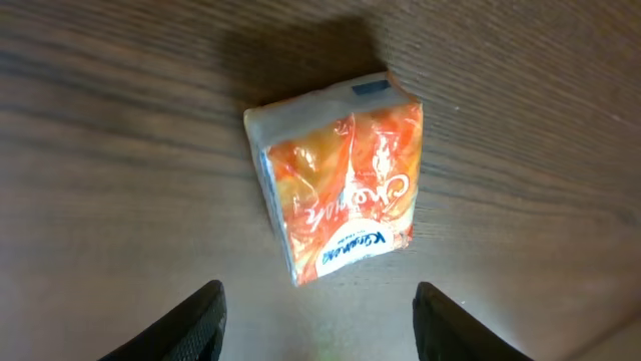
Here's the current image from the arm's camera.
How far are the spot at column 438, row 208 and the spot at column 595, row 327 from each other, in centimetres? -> 51.5 cm.
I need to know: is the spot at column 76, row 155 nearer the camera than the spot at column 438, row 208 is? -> Yes.
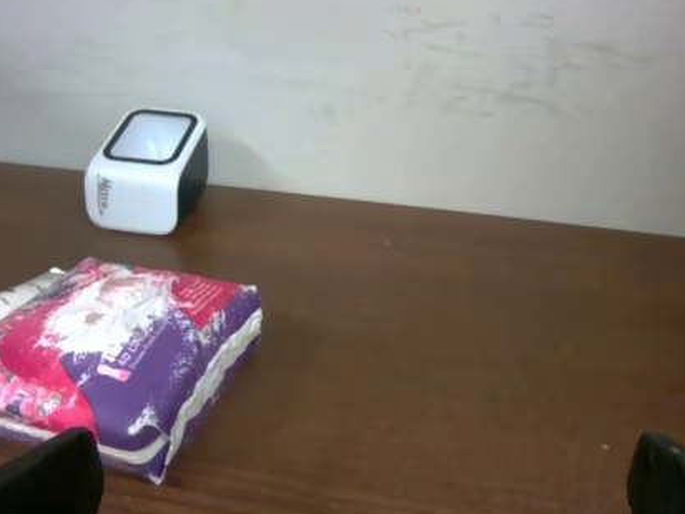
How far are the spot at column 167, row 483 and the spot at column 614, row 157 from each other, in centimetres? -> 53.5 cm.
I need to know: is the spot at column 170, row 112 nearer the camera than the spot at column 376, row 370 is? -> No.
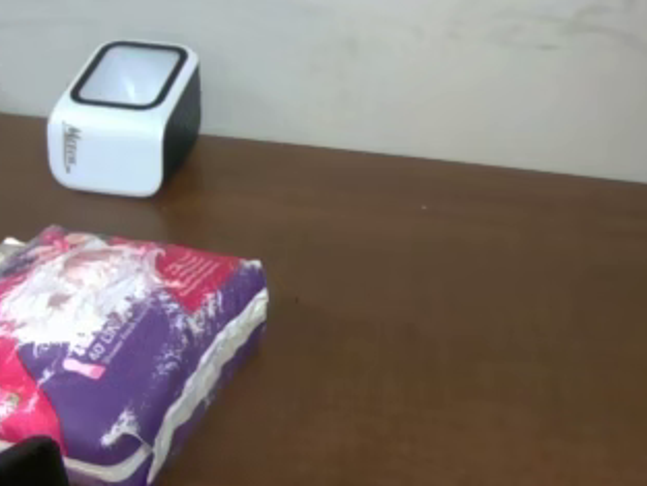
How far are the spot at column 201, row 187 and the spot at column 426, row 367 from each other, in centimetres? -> 26.8 cm.
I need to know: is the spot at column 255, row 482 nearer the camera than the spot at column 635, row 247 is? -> Yes.
